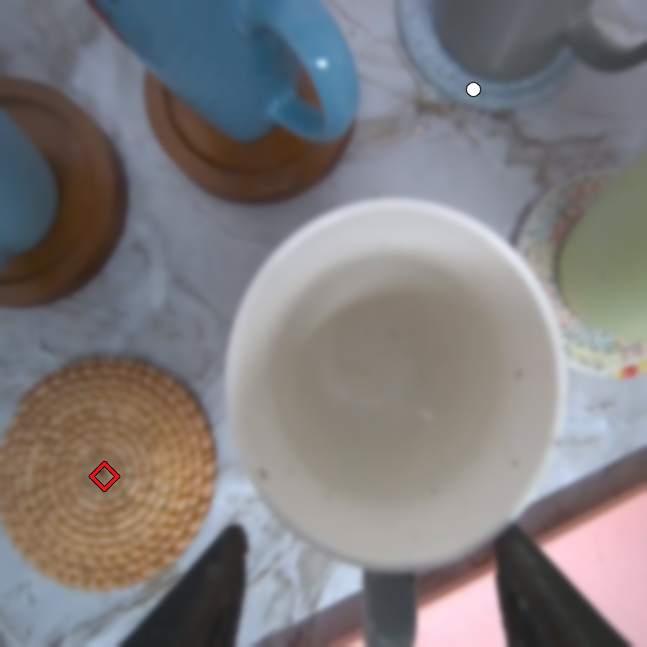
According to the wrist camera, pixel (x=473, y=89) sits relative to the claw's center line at 110 mm up.
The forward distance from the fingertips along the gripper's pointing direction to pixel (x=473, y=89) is 159 mm.
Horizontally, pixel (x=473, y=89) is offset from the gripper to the right.
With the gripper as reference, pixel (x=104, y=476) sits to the left.
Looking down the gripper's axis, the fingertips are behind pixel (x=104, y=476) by 61 mm.
